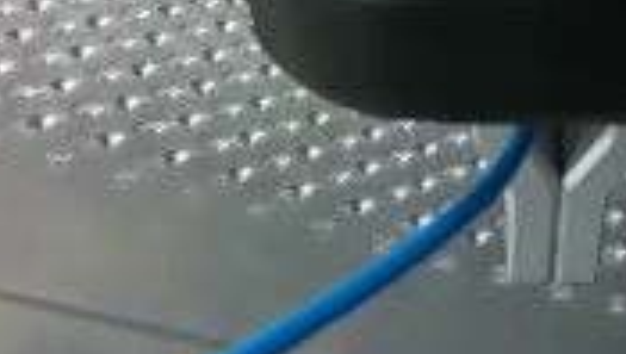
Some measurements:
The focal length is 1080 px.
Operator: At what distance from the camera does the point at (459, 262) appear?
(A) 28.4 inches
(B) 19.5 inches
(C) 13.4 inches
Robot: (C) 13.4 inches
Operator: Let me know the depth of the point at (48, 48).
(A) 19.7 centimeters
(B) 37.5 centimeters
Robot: (B) 37.5 centimeters
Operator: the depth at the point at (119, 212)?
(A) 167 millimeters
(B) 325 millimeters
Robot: (B) 325 millimeters
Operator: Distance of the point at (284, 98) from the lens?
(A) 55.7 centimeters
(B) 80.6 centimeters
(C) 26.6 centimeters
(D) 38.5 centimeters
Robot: (D) 38.5 centimeters
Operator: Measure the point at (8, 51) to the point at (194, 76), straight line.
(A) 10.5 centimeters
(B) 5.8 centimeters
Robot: (B) 5.8 centimeters
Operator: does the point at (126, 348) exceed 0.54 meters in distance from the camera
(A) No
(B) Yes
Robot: (A) No
